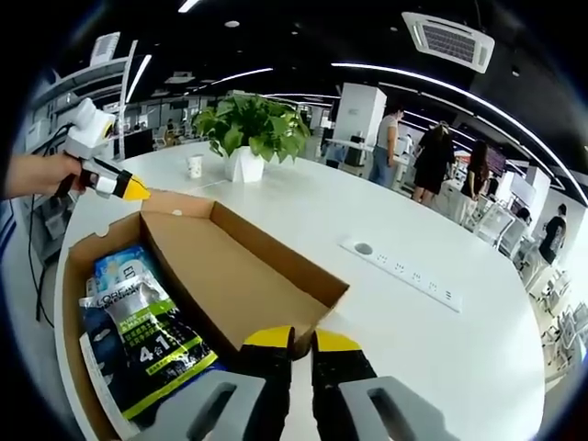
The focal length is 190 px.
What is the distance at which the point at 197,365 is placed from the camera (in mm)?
119

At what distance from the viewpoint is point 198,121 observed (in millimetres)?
465

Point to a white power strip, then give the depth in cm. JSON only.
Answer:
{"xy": [400, 273], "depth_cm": 34.6}

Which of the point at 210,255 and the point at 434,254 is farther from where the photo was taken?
the point at 434,254

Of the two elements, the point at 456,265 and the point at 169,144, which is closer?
the point at 456,265

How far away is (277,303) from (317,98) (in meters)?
6.937

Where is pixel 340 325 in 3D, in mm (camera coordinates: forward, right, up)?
(238, 53, -120)

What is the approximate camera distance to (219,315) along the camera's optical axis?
13.8cm

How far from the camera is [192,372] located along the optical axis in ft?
0.363

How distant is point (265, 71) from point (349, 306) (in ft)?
20.395

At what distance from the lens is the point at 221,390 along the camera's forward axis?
0.156ft

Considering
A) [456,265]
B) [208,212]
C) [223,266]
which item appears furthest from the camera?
[456,265]

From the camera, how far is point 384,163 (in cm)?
228.1

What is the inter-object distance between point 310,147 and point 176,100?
502.7 centimetres

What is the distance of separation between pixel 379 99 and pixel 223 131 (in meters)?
5.911

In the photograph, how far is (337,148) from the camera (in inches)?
159.97

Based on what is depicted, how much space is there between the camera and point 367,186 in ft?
2.647

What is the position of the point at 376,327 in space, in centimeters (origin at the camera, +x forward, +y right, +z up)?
(23.9, 10.7, -12.9)
